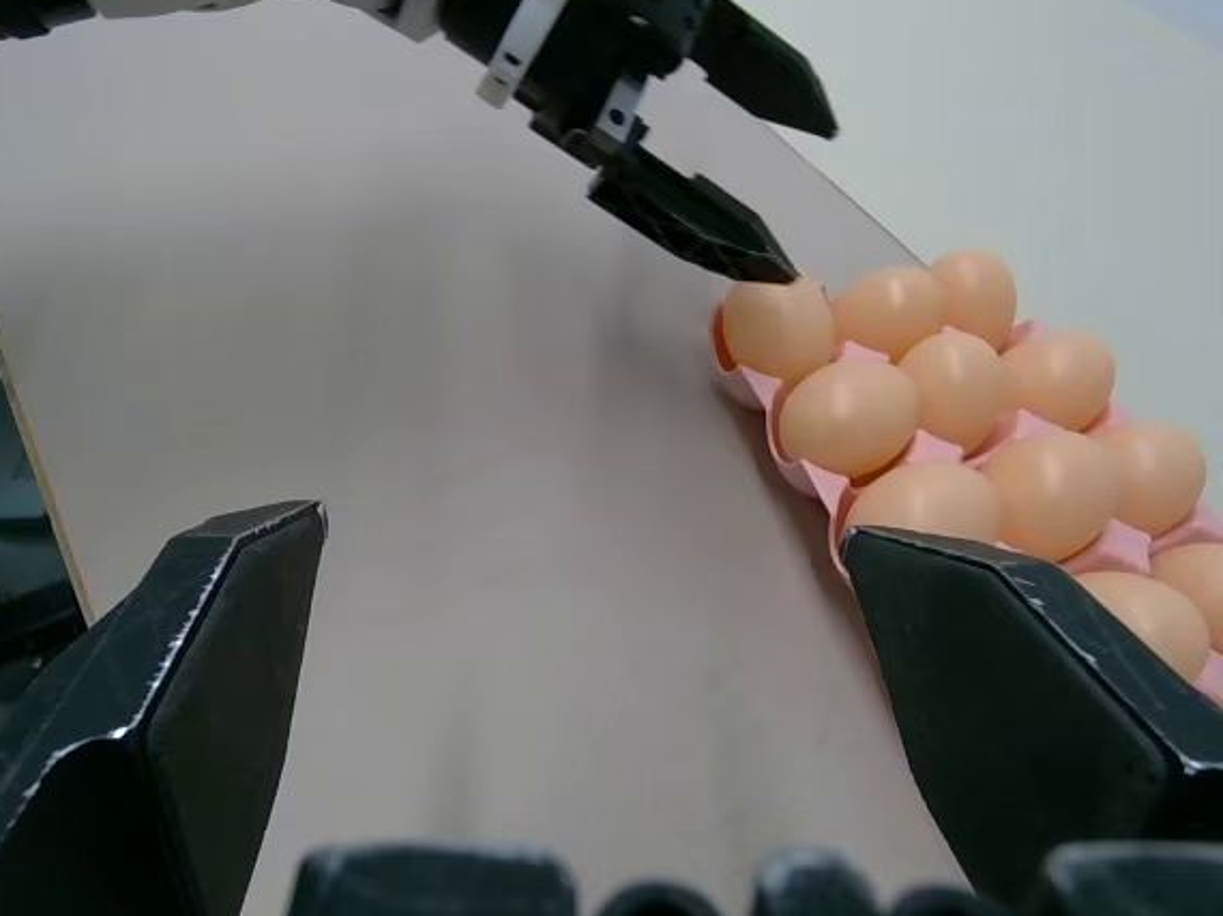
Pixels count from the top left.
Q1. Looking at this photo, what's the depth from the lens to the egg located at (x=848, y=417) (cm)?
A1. 27.9 cm

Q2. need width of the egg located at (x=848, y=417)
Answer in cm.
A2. 4.7 cm

